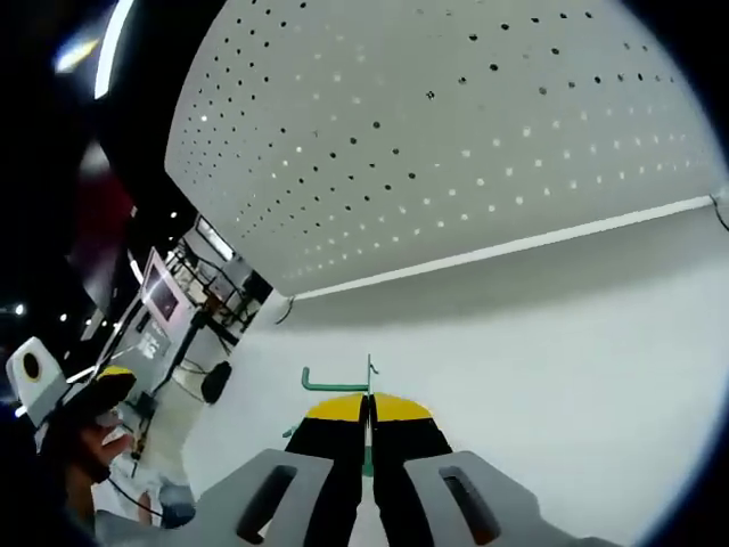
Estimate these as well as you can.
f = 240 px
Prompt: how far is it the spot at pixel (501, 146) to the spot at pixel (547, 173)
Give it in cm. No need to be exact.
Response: 4 cm

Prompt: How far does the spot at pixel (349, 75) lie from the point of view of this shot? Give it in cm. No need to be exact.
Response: 13 cm

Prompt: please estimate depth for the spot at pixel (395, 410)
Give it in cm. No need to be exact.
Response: 9 cm

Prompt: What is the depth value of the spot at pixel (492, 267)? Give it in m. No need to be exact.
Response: 0.20 m

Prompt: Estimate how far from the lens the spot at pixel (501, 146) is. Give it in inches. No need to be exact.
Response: 5 in

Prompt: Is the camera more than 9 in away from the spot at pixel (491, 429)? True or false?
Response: False

